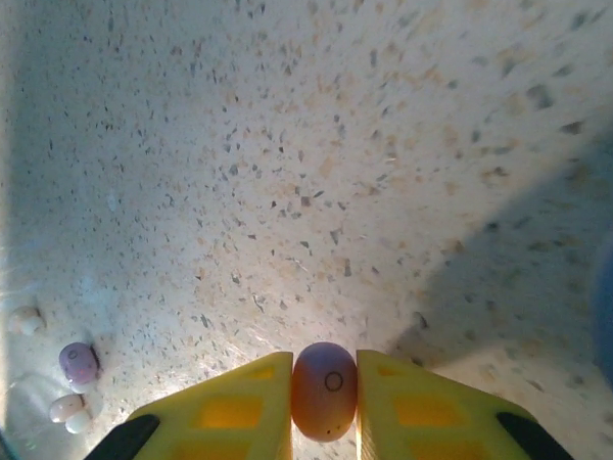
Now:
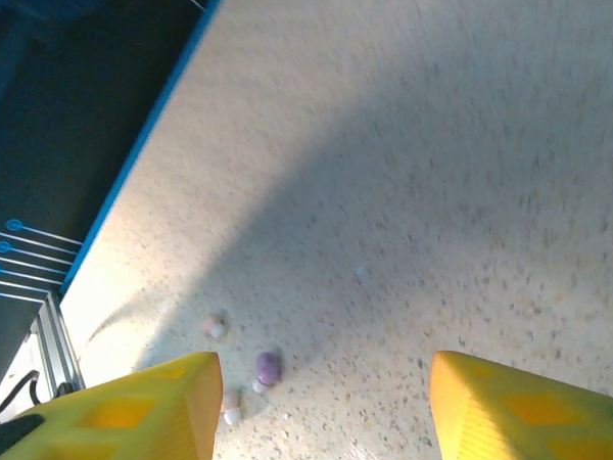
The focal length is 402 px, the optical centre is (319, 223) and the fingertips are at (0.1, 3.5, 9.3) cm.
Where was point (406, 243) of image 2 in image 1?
[139, 144]
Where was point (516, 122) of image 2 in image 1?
out of view
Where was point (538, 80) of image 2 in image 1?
out of view
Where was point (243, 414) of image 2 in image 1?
[91, 414]
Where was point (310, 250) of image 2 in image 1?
[64, 192]
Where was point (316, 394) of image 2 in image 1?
[133, 380]
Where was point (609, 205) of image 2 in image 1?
out of view
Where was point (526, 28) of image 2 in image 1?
out of view
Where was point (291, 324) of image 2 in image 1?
[85, 298]
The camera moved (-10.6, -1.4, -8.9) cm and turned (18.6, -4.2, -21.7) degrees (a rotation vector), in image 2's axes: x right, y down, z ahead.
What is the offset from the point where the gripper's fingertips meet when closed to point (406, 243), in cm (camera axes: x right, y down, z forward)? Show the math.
Match in image 1: (139, 144)
Lens distortion: small
Corrected for the turn = (139, 144) rotated by (-18.6, 4.2, 21.7) degrees = (194, 221)
Disparity in x = 194 - 406 = -212 px
Pixels from centre = 194 - 319 = -125 px
Depth = (focal length × move right - pixels from centre × move ahead) / disparity = (402 × (-10.6) - (-125) × (-8.9)) / (-212) = (-4261.2 - 1112.5) / (-212) = -5373.7 / (-212) = 25.3 cm
Right of the camera = (x - centre x) × depth / focal length = (406 - 319) × 25.3 / 402 = 5.5 cm
Down from the camera = (y - centre y) × depth / focal length = (243 - 223) × 25.3 / 402 = 1.3 cm
Offset = (right, down, depth) - fingertips = (5.5, 1.3, 25.3) - (0.1, 3.5, 9.3) = (5.4, -2.2, 16.0) cm
Would closing now pinch that exact spot? no
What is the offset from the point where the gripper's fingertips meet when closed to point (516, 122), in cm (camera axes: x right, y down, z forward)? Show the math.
Match in image 1: out of view, so can't triangulate
Estimated depth ≈ 23.3 cm
Right of the camera ≈ 11.6 cm
Down from the camera ≈ -6.0 cm
Offset = (right, down, depth) - fingertips = (11.6, -6.0, 23.3) - (0.1, 3.5, 9.3) = (11.5, -9.5, 14.0) cm
Would closing now pinch that exact spot? no
